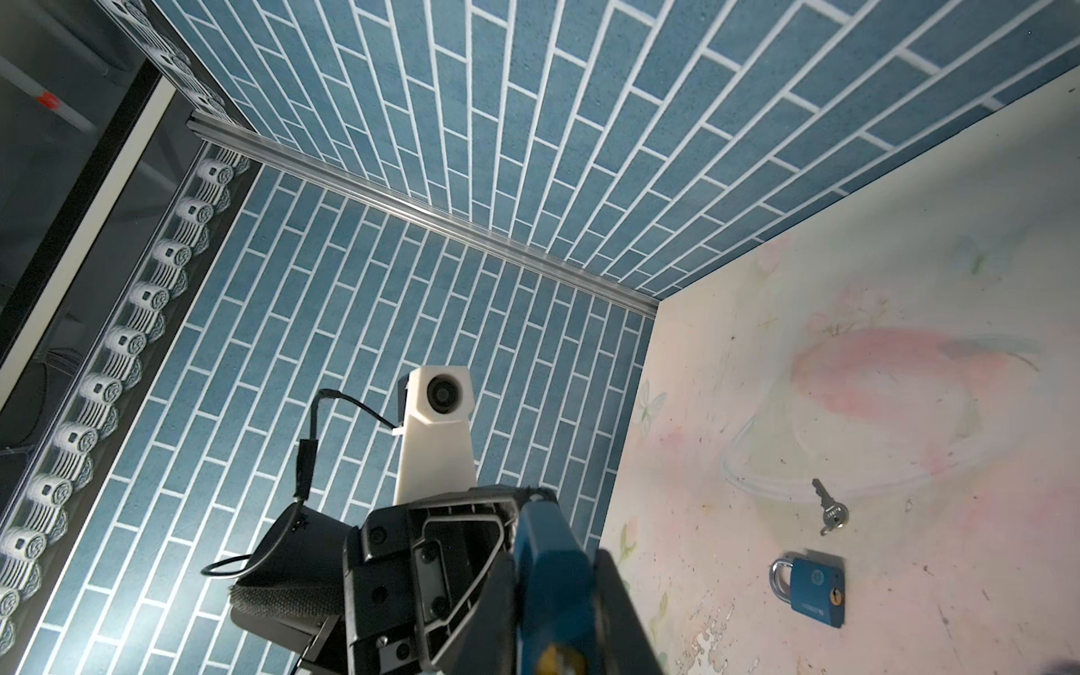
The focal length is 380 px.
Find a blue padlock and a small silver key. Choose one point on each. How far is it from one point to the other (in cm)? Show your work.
Blue padlock: at (811, 594), depth ≈ 28.8 cm
Small silver key: at (834, 516), depth ≈ 30.6 cm
Difference in the image plane ≈ 5.7 cm
Depth difference = 30.6 - 28.8 = 1.8 cm
Total distance = sqrt(difference in the image plane^2 + depth difference^2) = sqrt(5.7^2 + 1.8^2) = 6.0 cm
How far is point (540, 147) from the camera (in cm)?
49.8
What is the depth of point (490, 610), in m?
0.071
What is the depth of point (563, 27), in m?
0.342
